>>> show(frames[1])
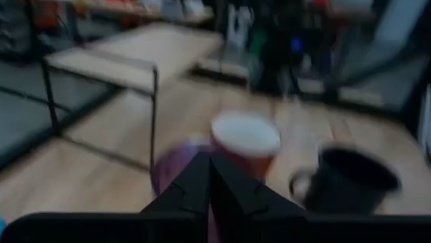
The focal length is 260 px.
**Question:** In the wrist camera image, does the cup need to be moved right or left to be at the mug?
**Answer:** Right

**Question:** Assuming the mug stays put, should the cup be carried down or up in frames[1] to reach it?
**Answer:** Down

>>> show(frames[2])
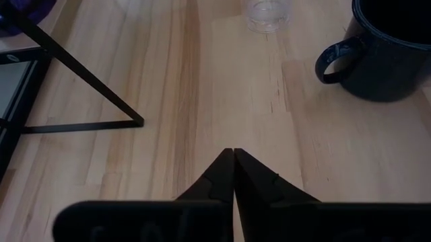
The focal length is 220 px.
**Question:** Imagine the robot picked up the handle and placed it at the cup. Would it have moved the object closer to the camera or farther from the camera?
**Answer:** Farther

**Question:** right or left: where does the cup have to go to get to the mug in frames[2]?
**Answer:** Right

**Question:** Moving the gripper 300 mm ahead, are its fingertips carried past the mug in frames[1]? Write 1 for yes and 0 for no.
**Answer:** 1

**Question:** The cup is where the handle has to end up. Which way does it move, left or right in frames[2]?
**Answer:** Left

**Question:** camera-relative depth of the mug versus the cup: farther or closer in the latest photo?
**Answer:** Closer

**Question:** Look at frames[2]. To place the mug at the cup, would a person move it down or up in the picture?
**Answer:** Up

